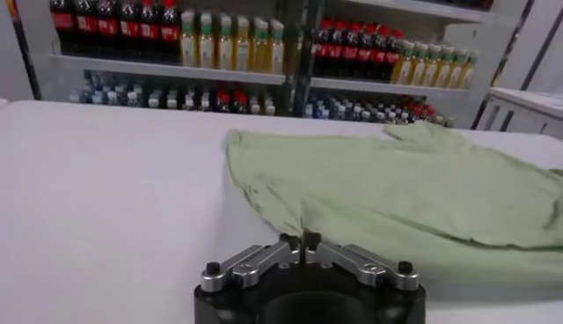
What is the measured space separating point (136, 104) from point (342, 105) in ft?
3.153

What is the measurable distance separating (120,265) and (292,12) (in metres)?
1.183

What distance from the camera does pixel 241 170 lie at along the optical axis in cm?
38.4

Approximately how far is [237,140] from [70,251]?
0.259 m

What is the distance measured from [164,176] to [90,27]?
102.9cm

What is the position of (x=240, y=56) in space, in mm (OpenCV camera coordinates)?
(-170, -455, 1202)

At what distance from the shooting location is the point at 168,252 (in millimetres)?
263

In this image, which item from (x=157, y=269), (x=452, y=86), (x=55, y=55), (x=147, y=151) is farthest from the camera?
(x=452, y=86)

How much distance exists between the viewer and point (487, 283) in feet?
0.906

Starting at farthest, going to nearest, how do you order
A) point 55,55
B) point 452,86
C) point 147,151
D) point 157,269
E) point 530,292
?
point 452,86, point 55,55, point 147,151, point 530,292, point 157,269

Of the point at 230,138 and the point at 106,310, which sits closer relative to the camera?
the point at 106,310

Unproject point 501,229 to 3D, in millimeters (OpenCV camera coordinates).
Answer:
(263, 75, 343)

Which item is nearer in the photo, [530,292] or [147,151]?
[530,292]

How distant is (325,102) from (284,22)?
0.445 metres

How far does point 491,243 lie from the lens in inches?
12.35

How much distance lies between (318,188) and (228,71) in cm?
96.3

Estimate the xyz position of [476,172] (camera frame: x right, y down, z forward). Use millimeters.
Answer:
(319, 9, 471)

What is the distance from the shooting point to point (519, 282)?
0.281m

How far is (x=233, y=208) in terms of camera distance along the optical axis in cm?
33.0

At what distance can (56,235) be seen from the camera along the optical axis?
26.1 cm

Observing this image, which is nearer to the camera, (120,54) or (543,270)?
(543,270)

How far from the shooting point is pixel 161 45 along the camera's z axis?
1.136 meters

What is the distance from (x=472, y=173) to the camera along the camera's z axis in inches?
18.25
